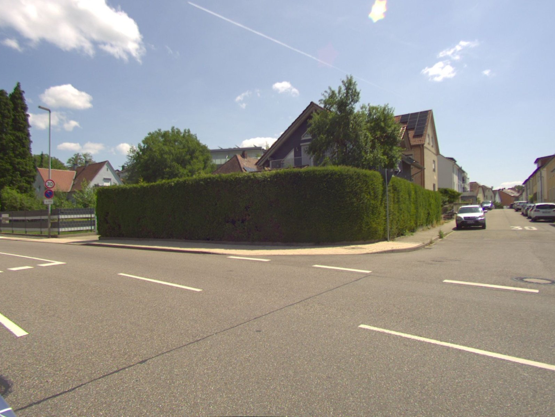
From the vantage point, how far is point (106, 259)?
1067 cm

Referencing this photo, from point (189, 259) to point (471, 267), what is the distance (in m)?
7.56

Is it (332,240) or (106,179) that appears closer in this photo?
(332,240)

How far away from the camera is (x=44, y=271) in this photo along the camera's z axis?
835cm

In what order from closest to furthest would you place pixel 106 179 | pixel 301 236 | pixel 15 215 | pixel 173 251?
pixel 173 251 < pixel 301 236 < pixel 15 215 < pixel 106 179

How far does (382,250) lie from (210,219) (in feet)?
21.4

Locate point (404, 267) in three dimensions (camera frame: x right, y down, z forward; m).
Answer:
(3.14, 1.42, 8.85)

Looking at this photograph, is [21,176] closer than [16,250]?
No

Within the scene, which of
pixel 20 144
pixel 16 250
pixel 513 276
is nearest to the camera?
pixel 513 276

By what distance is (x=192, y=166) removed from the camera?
58.6 m

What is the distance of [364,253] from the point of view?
1176cm

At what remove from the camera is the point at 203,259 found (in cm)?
1034

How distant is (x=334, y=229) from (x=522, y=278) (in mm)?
6647

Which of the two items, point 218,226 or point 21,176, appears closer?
point 218,226

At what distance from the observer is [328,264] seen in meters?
9.08

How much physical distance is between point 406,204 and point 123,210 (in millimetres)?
14556

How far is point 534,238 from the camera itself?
1725cm

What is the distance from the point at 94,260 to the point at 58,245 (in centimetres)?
793

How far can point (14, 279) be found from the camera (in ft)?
24.4

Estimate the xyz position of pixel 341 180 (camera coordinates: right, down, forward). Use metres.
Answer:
(2.47, -1.04, 13.63)

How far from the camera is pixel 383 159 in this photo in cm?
1720

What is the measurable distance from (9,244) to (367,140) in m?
19.7

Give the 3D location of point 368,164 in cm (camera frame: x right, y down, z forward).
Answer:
(443, -208, 1732)
